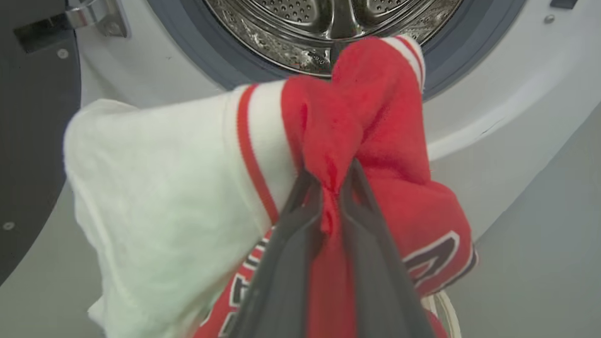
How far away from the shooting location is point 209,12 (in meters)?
0.362

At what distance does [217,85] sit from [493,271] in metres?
0.591

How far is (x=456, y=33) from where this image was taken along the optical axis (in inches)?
11.77

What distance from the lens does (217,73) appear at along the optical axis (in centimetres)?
33.6

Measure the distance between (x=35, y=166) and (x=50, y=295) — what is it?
1.322ft

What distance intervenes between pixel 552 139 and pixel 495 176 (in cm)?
8.5

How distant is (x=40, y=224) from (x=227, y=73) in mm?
229

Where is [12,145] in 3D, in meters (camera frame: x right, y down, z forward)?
(-0.228, -0.019, 0.264)

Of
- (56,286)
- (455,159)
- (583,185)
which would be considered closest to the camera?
(455,159)

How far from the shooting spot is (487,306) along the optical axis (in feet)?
1.744

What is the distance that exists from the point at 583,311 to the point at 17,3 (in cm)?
85.9

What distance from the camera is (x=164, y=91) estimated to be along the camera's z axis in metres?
0.362

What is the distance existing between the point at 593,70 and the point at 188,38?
407mm

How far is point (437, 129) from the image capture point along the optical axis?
0.369m

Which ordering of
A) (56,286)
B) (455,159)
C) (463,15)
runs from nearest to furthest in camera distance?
(463,15), (455,159), (56,286)

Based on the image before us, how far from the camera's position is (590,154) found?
0.763 m

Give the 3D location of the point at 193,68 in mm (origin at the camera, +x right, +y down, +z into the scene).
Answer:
(-113, -107, 336)

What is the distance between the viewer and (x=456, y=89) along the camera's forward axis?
1.066ft

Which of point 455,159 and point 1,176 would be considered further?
point 455,159

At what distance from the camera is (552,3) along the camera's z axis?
0.243 metres

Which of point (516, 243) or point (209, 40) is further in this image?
point (516, 243)

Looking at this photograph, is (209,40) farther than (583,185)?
No

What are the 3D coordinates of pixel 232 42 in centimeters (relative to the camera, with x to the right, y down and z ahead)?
(-8.2, -15.4, 37.8)
